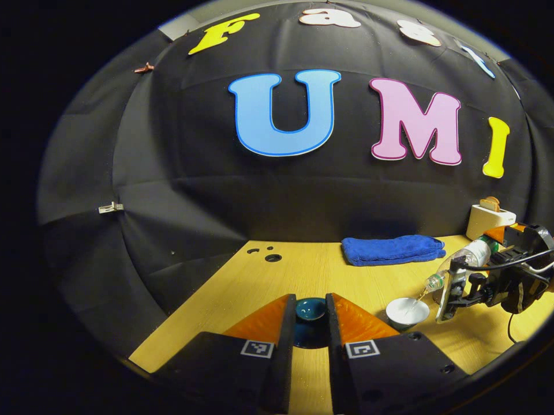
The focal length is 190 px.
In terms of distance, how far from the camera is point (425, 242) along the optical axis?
48.0 cm

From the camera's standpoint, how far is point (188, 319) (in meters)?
0.284

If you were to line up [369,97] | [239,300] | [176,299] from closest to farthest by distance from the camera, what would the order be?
[239,300] < [369,97] < [176,299]

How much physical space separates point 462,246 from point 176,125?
1160 mm

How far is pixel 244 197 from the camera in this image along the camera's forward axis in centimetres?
60.9

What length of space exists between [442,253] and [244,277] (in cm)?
61.7

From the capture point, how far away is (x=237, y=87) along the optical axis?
44.2 centimetres

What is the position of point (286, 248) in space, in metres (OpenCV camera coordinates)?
(0.032, 0.165, 0.647)

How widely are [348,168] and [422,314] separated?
0.463 metres

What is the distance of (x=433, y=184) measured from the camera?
0.445 meters

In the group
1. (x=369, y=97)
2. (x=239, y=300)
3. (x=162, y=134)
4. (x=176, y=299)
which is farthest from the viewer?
(x=162, y=134)

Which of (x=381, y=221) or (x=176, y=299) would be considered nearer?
(x=176, y=299)

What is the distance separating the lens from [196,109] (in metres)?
0.492

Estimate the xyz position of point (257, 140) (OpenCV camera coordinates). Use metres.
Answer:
(-0.061, -0.217, 0.495)

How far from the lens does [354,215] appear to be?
56.0 centimetres

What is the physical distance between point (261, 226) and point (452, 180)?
0.721m

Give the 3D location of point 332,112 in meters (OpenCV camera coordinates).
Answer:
(0.145, -0.309, 0.440)

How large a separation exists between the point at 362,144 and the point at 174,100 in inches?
26.50

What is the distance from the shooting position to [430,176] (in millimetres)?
438

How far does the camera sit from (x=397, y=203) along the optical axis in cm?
50.5

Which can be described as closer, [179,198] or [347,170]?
[347,170]

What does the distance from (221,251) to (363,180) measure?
591 millimetres

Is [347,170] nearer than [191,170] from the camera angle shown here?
Yes
